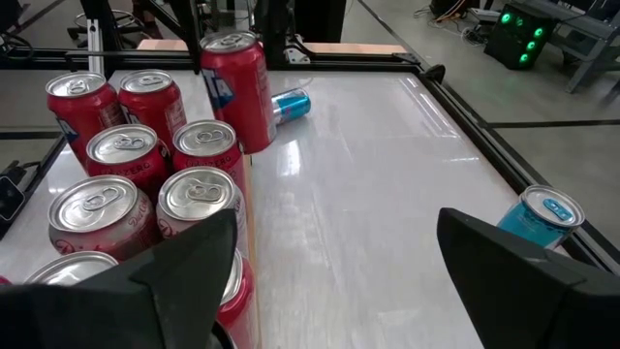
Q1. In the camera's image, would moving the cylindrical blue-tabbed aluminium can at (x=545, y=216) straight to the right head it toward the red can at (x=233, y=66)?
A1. no

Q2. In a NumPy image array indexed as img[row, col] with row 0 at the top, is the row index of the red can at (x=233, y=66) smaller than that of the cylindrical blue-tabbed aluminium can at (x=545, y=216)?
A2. yes

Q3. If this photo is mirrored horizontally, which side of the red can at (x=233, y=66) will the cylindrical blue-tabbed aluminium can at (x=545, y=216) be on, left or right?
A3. left

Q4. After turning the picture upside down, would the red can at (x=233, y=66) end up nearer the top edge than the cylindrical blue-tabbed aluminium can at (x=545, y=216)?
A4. no

